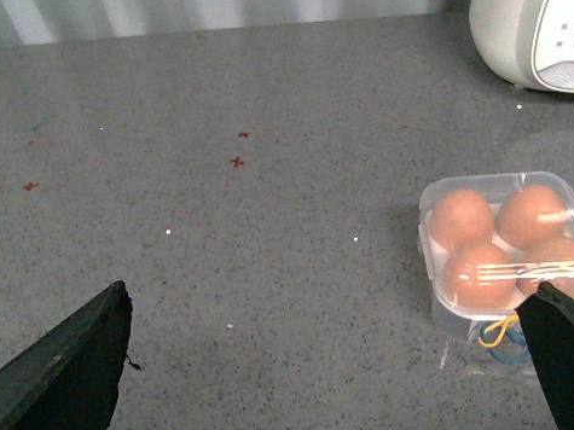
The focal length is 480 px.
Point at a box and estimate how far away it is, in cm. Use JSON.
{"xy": [459, 320], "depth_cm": 29.4}
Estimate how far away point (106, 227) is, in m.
0.42
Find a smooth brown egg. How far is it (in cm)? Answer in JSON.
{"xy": [479, 274], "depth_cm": 27.7}
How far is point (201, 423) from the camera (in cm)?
28.4
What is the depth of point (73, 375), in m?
0.08
